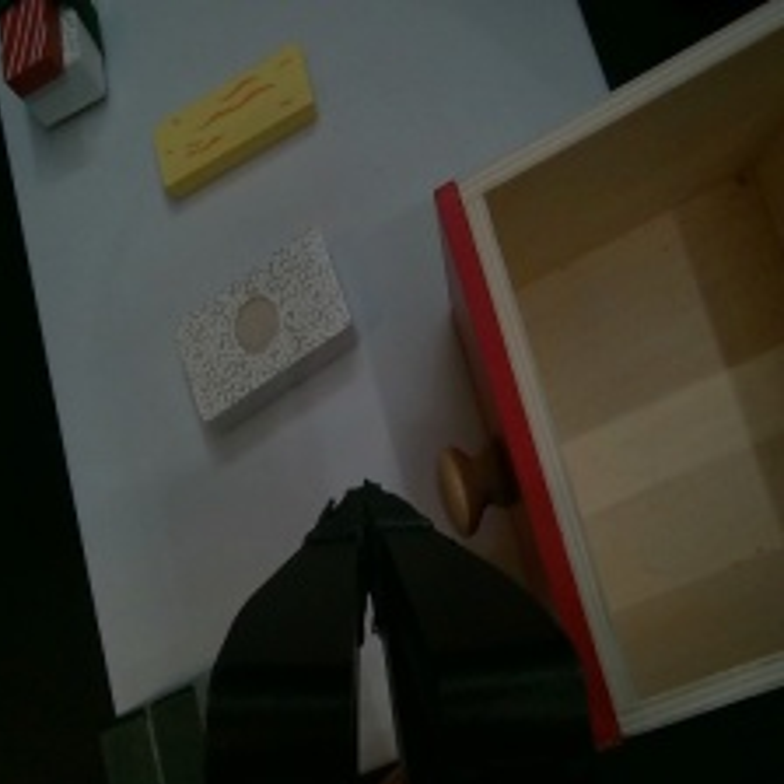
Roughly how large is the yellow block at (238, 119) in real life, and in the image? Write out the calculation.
Real size ~ 7.4 cm
Endpoints: (161, 165), (306, 80)
Size in the image = sqrt((306 - 161)**2 + (165 - 80)**2) = 168 px
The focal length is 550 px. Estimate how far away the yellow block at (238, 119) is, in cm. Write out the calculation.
Distance = focal length * real size / size in the image = 550 * 7.4 / 168 = 24.2 cm
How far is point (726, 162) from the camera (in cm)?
18.3
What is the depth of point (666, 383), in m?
0.20
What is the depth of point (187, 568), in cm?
24.1
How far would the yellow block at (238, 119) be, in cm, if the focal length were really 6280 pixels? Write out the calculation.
Distance = focal length * real size / size in the image = 6280 * 7.4 / 168 = 276.6 cm
